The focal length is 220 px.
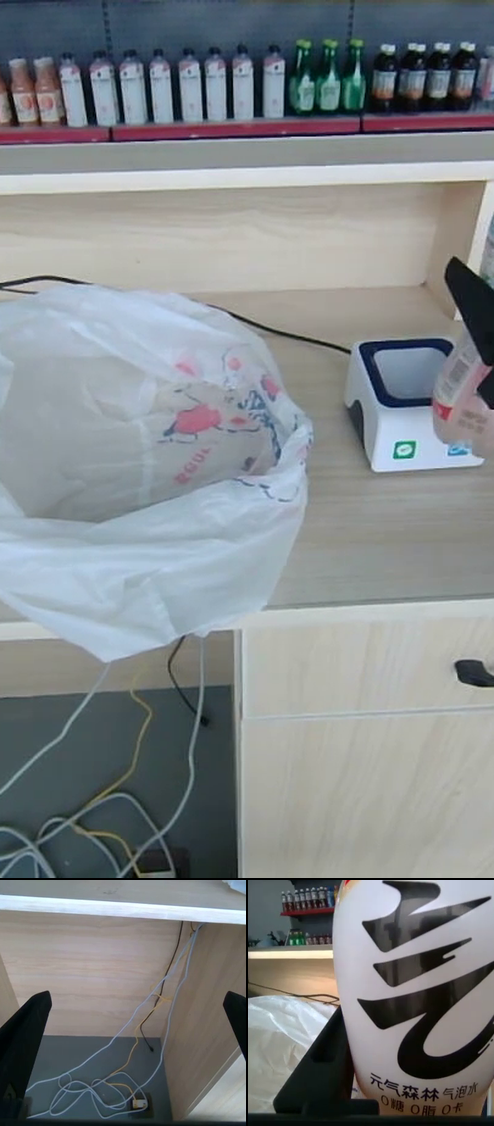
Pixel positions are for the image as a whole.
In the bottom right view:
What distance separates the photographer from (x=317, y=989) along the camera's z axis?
72.8cm

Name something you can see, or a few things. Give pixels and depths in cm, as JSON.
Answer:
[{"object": "bottle", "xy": [436, 997], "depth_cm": 6.0}]

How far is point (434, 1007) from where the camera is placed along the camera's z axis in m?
0.06

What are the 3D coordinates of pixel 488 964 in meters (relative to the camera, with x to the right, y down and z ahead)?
(0.031, -0.010, 0.056)

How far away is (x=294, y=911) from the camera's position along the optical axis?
2.12m

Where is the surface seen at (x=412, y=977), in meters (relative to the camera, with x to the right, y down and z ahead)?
(0.011, -0.007, 0.059)

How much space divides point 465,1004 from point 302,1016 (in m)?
0.34

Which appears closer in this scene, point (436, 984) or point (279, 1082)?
point (436, 984)

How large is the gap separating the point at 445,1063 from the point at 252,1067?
15.39 inches

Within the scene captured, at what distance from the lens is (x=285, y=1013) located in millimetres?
383

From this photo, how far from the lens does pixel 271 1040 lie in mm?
397

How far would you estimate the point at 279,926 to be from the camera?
7.609 ft

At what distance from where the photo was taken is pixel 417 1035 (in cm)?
6.6

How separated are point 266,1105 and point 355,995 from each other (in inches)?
12.84

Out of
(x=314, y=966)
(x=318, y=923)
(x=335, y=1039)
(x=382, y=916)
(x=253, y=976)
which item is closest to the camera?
(x=382, y=916)

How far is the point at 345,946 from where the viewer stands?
67 mm

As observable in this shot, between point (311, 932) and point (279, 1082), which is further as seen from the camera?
point (311, 932)
